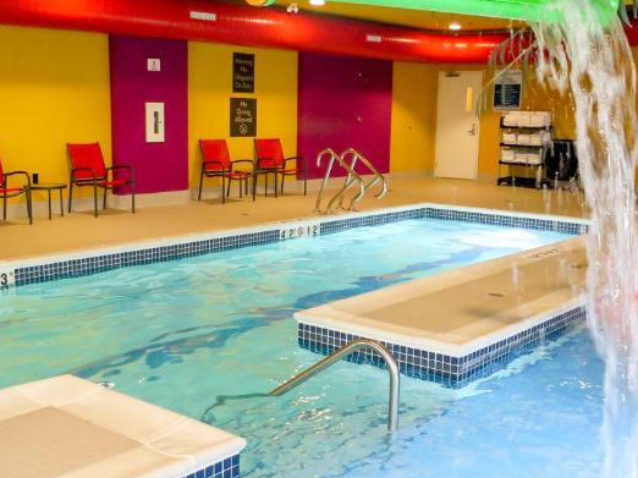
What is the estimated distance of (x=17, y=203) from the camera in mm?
10142

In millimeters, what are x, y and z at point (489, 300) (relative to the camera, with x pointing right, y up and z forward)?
(1275, -461, 6386)

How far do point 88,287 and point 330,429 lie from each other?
12.0ft

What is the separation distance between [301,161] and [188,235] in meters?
5.17

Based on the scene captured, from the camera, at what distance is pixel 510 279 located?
7181 mm

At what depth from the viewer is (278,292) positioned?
24.7ft

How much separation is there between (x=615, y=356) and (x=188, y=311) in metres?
3.25

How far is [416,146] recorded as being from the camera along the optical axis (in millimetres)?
16661

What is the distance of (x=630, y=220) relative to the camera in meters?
10.3

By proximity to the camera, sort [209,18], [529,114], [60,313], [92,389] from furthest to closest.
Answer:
[529,114] > [209,18] > [60,313] > [92,389]

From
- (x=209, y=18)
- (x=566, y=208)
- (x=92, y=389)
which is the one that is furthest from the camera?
(x=566, y=208)

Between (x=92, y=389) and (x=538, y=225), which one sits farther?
(x=538, y=225)

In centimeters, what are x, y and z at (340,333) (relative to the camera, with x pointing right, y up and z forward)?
(14, -62, 559)

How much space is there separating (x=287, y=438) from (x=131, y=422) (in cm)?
101

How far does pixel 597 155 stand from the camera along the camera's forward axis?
1596cm

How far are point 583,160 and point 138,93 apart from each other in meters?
8.08

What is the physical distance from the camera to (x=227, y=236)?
30.4 feet

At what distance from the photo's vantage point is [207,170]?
1193 cm

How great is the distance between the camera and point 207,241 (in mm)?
9040

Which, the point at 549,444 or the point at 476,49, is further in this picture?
the point at 476,49

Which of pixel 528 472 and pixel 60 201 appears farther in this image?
pixel 60 201

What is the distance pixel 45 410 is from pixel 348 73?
11.9 metres

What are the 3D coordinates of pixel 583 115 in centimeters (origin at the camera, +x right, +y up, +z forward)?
(480, 223, 1569)
